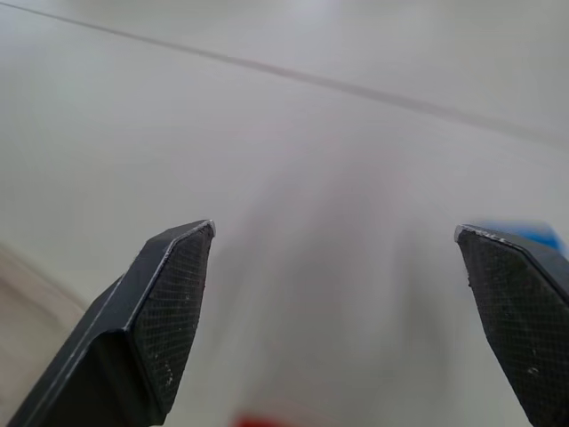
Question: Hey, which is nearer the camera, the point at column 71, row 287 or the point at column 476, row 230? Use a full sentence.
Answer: In this photo, of the point at column 71, row 287 and the point at column 476, row 230, the one closer to the camera is the point at column 476, row 230.

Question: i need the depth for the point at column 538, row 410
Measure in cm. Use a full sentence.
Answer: In this image, the depth of the point at column 538, row 410 is roughly 6.6cm.

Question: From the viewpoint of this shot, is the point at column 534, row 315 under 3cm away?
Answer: No.

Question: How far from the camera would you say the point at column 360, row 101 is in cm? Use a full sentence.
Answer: The point at column 360, row 101 lies at roughly 20.2cm from the camera.

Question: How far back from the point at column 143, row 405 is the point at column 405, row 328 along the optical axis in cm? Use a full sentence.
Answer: The point at column 405, row 328 is more remote from the camera than the point at column 143, row 405 by 5.5cm.

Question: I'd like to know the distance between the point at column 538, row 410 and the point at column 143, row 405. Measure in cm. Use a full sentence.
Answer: The point at column 538, row 410 and the point at column 143, row 405 are 7.4cm apart.

